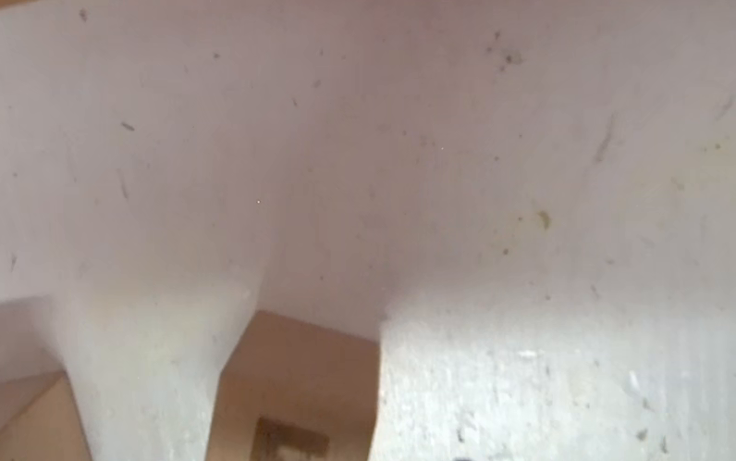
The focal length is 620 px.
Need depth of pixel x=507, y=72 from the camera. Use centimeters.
13.3 cm
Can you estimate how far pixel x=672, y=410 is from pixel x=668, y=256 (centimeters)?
3.2 cm
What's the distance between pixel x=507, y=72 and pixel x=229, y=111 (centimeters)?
6.2 cm
